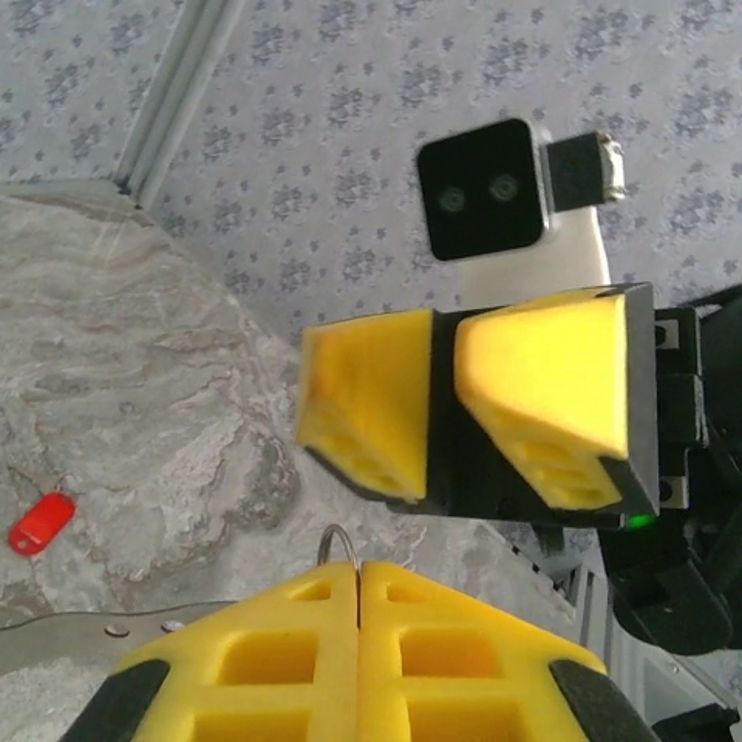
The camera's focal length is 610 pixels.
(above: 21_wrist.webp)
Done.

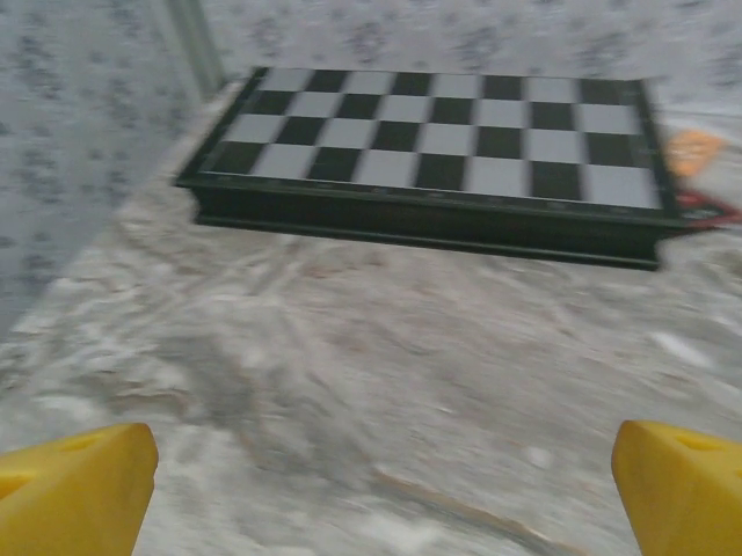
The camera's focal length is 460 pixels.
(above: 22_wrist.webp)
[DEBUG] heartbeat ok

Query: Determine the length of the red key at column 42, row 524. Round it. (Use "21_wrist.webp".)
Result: 0.05 metres.
